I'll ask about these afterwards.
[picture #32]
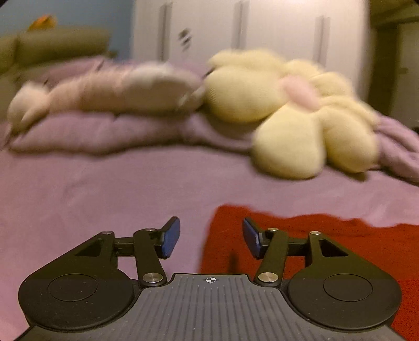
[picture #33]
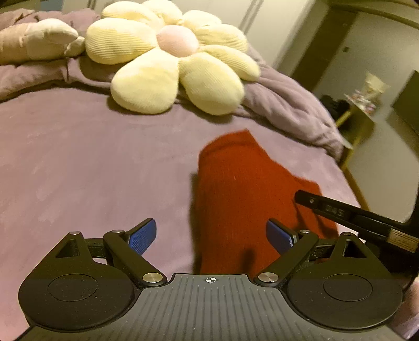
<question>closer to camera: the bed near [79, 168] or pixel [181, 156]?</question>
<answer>The bed near [79, 168]</answer>
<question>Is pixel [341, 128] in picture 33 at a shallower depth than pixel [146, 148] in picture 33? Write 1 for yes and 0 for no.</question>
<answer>0</answer>
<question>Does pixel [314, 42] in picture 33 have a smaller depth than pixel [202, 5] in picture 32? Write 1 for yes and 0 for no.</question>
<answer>0</answer>
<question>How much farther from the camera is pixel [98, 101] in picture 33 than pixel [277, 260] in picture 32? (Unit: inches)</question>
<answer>12.6 inches</answer>
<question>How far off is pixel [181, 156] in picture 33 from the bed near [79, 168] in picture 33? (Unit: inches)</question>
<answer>7.4 inches</answer>
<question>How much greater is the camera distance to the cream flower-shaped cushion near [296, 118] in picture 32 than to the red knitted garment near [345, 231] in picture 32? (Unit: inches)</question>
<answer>7.9 inches</answer>
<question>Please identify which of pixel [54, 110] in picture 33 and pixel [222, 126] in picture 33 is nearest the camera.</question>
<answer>Pixel [54, 110] in picture 33</answer>
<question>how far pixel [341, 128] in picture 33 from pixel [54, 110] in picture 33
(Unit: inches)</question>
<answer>93.2 inches</answer>
